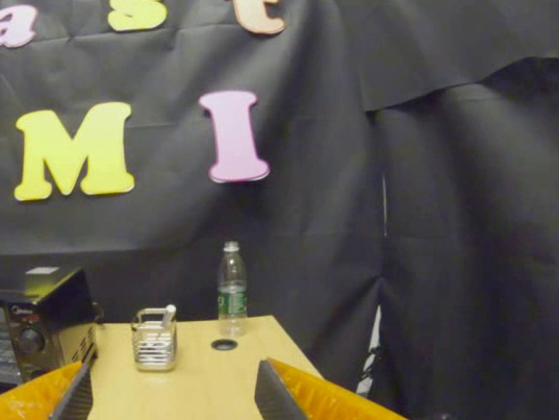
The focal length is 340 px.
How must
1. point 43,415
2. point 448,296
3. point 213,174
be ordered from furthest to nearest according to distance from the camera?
1. point 213,174
2. point 448,296
3. point 43,415

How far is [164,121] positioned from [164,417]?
83.6 cm

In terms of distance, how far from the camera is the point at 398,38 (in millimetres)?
833

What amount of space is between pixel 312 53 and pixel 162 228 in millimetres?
810

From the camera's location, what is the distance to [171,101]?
902 mm

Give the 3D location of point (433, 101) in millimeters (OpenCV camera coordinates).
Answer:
(423, -313, 768)

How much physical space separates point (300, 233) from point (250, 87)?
0.51m

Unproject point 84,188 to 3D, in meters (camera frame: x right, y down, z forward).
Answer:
(-0.526, -0.078, 0.807)

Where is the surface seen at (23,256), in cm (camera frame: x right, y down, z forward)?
(-68.9, 13.9, 71.1)

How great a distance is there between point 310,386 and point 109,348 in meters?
0.60

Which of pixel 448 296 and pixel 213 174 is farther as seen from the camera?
pixel 213 174

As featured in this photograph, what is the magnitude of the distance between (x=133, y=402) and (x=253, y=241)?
0.59 metres

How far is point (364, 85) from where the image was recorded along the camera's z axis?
3.329 feet

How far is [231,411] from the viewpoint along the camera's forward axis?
392 millimetres

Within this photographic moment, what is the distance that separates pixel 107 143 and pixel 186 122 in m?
0.24

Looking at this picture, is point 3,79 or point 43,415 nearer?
point 43,415

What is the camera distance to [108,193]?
82.6 cm

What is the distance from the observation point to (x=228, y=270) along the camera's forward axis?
0.67 metres

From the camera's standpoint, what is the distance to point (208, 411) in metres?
0.39

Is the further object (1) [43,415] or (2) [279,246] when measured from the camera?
(2) [279,246]

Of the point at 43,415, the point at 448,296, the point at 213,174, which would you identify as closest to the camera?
the point at 43,415

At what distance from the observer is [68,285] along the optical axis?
0.43 m

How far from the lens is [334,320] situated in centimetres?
94.1
